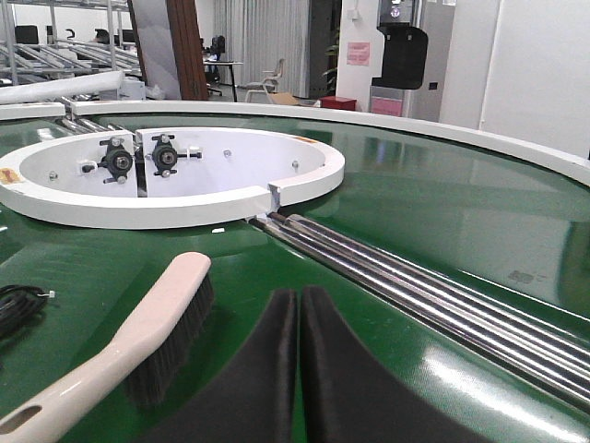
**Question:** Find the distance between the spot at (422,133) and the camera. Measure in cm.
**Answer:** 142.5 cm

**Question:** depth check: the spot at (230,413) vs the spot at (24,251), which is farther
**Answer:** the spot at (24,251)

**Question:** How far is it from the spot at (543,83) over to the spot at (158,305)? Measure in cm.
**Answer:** 345.6 cm

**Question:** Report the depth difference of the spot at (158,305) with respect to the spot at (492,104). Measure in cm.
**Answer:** -306.4 cm

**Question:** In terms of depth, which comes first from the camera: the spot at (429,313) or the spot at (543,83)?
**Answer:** the spot at (429,313)

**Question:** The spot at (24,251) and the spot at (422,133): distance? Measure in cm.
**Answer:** 116.9 cm

